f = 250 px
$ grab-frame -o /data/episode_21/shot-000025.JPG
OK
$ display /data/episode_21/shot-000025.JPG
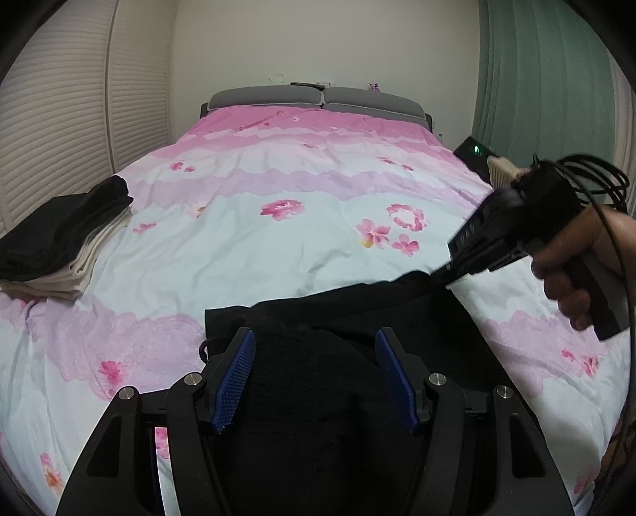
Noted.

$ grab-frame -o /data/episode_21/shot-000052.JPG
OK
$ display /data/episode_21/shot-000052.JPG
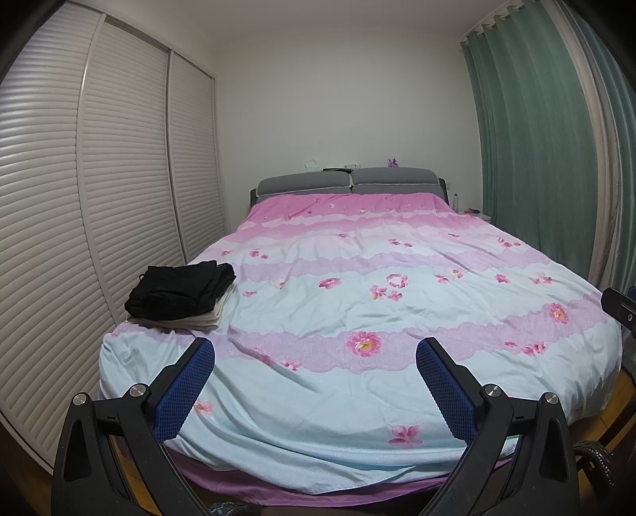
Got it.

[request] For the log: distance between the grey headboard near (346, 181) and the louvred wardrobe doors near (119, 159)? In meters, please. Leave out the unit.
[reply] 1.90
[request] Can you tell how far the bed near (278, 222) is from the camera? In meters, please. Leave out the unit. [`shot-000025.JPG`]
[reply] 0.33
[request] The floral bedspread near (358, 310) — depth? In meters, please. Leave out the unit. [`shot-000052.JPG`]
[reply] 0.61
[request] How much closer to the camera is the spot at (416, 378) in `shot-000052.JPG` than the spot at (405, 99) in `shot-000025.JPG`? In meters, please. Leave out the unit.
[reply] 1.24
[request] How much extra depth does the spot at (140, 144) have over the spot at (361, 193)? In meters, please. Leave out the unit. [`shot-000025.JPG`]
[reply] 0.90
